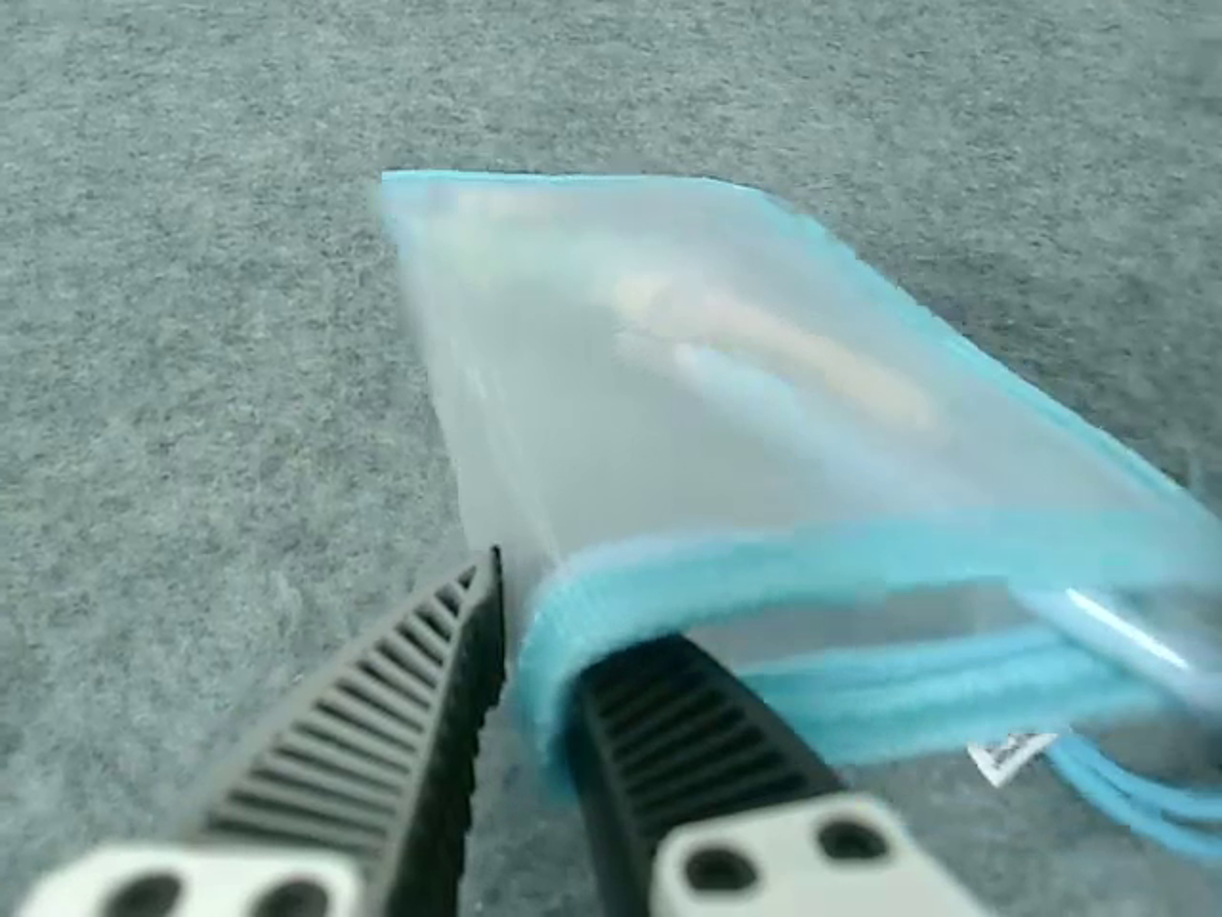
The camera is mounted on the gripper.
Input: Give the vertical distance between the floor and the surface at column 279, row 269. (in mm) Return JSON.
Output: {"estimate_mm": 0}
